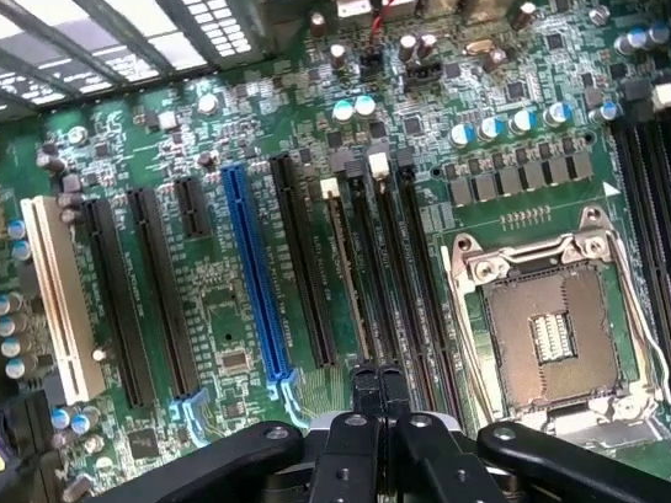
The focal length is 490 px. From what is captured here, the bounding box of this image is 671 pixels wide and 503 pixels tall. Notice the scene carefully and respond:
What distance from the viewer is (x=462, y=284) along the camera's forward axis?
0.666 feet

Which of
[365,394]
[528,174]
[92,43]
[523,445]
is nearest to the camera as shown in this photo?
[523,445]

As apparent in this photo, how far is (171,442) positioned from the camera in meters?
0.211

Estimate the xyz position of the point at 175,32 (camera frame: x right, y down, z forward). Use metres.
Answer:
(-0.056, -0.077, 0.169)

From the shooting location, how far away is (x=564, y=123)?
0.203 metres

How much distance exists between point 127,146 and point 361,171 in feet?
0.338

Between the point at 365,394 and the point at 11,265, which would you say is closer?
the point at 365,394

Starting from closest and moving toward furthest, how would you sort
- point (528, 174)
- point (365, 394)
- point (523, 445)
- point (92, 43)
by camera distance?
1. point (523, 445)
2. point (365, 394)
3. point (92, 43)
4. point (528, 174)

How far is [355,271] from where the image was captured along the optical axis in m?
0.205

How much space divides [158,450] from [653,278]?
22.3 cm

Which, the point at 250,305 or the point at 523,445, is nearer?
the point at 523,445

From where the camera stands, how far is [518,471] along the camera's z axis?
0.317ft

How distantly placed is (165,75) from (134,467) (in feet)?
0.556

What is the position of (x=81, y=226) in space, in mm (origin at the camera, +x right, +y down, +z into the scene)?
(-109, -11, 208)

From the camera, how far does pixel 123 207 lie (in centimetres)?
20.9

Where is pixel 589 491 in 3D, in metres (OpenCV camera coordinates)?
(0.045, 0.043, 0.085)

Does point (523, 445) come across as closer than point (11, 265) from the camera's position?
Yes

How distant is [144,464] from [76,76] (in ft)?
0.536

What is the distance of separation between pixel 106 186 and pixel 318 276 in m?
0.099

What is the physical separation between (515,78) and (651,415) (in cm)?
15.4

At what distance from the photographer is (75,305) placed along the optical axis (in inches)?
7.95

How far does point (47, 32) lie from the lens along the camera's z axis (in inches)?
5.90

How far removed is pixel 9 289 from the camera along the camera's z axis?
8.28 inches
